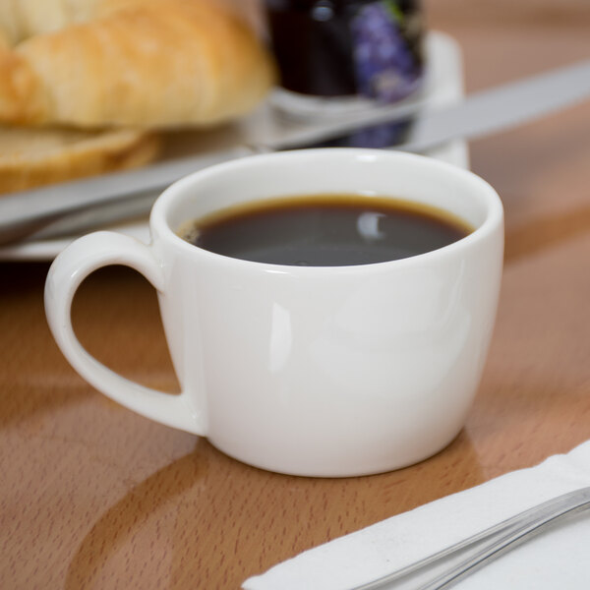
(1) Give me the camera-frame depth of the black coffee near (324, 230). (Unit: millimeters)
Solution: 349
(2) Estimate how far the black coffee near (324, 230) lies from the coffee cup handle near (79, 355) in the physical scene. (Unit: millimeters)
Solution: 67
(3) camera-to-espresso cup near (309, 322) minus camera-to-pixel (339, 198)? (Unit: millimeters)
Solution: -56
